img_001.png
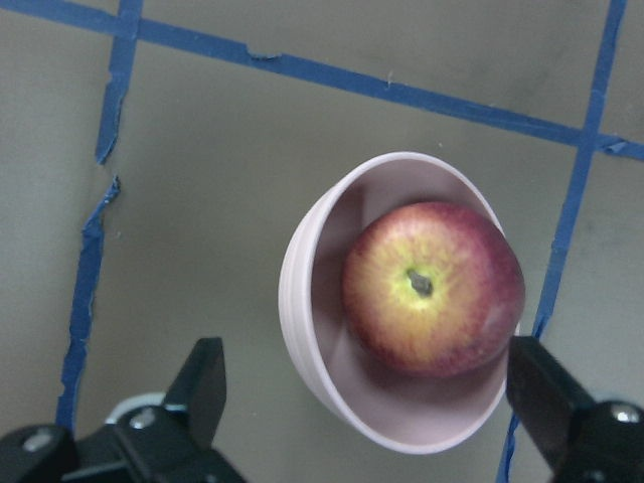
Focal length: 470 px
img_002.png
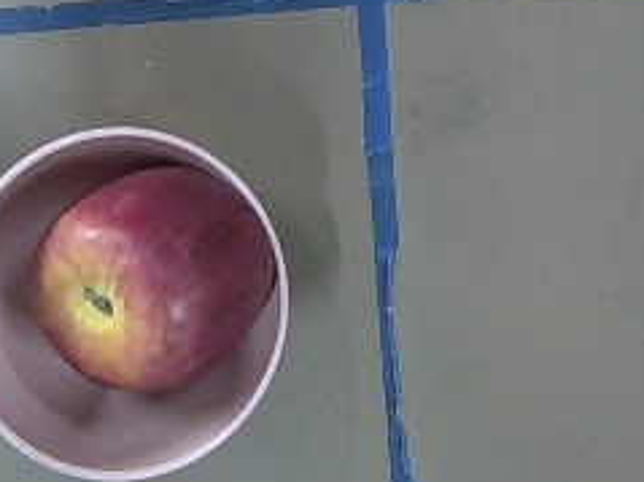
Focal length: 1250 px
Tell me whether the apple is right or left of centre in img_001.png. Right.
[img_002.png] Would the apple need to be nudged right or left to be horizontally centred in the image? Right.
